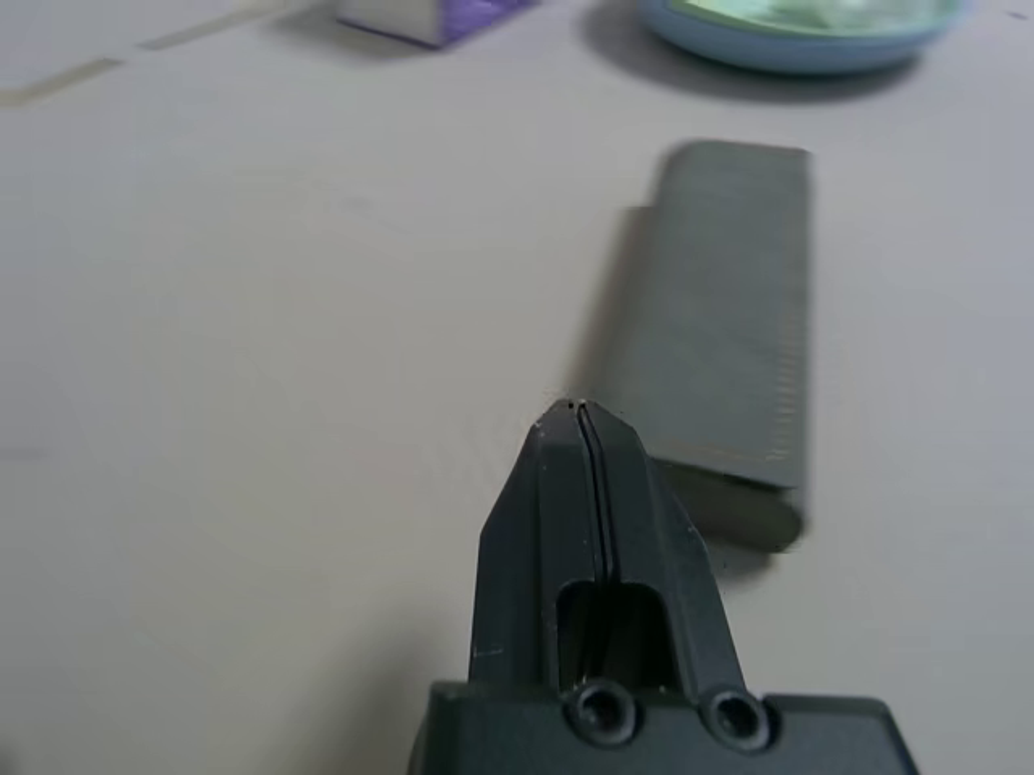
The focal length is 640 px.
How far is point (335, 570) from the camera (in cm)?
17.1
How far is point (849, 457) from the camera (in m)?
0.200
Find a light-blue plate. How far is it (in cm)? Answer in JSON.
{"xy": [737, 41], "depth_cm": 33.7}
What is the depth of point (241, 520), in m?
0.180
